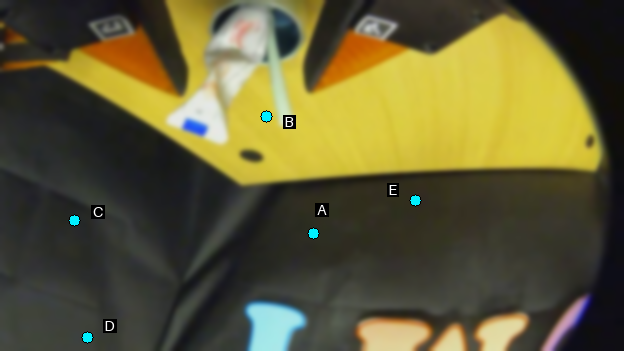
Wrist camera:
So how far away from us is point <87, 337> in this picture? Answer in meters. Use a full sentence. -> The depth of point <87, 337> is 0.359 meters.
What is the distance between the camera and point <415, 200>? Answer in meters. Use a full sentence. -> The camera depth at point <415, 200> is 0.514 meters.
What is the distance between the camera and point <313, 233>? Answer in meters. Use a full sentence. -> The distance between the lens and point <313, 233> is 0.580 meters.
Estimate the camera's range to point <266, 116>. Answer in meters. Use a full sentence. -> The camera is separated from point <266, 116> by 0.465 meters.
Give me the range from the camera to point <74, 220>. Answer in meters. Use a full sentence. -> The camera is separated from point <74, 220> by 0.451 meters.
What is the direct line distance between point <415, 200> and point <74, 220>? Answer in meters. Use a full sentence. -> Taking depth into account, point <415, 200> and point <74, 220> are 0.896 meters apart.
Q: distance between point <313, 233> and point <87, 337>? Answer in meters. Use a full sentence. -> The Euclidean distance from point <313, 233> to point <87, 337> measures 0.803 meters.
